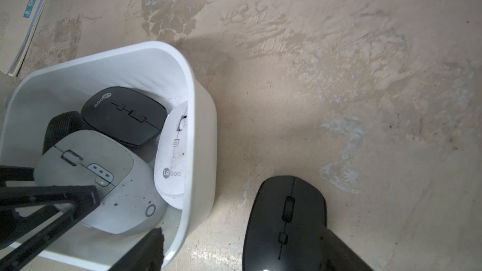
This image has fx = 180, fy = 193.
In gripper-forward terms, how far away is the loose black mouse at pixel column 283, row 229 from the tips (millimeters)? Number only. 30
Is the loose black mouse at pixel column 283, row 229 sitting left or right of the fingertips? right
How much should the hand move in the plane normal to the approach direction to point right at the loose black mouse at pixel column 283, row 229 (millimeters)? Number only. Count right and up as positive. 32, -30
